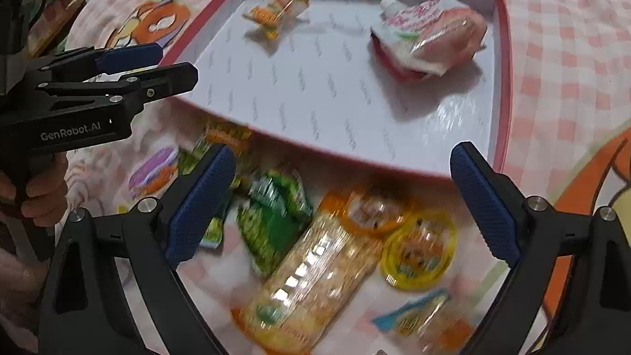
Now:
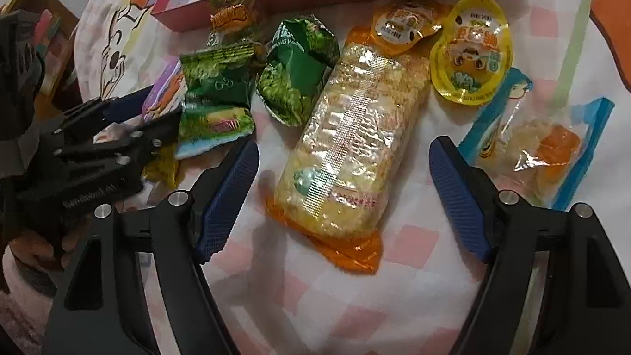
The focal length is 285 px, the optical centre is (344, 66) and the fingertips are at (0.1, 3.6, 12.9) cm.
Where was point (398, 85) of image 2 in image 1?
[351, 262]
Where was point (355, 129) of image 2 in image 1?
[310, 287]
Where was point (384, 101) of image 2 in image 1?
[337, 273]
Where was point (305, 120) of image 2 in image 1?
[273, 269]
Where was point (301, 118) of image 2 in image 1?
[270, 268]
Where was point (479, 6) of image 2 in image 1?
[439, 219]
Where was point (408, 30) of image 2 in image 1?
[374, 220]
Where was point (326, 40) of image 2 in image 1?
[304, 212]
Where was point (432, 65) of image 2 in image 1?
[385, 250]
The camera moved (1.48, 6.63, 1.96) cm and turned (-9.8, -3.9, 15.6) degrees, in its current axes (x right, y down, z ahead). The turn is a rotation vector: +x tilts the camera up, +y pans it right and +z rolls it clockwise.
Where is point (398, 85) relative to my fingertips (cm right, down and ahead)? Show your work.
In image 1: (351, 262)
Lens distortion: too large to triangulate
Depth ≈ 11.8 cm
Right of the camera = (x - centre x) * depth / focal length = (398 - 344) * 11.8 / 285 = 2.2 cm
Down from the camera = (y - centre y) * depth / focal length = (85 - 66) * 11.8 / 285 = 0.8 cm
Offset = (right, down, depth) - fingertips = (2.2, 0.8, 11.8) - (0.1, 3.6, 12.9) = (2.1, -2.8, -1.1) cm
Between the fingers? no
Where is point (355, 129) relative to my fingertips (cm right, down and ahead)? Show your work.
In image 1: (310, 287)
Lens distortion: too large to triangulate
Depth ≈ 10.8 cm
Right of the camera = (x - centre x) * depth / focal length = (355 - 344) * 10.8 / 285 = 0.4 cm
Down from the camera = (y - centre y) * depth / focal length = (129 - 66) * 10.8 / 285 = 2.4 cm
Offset = (right, down, depth) - fingertips = (0.4, 2.4, 10.8) - (0.1, 3.6, 12.9) = (0.3, -1.2, -2.1) cm
Between the fingers? maybe
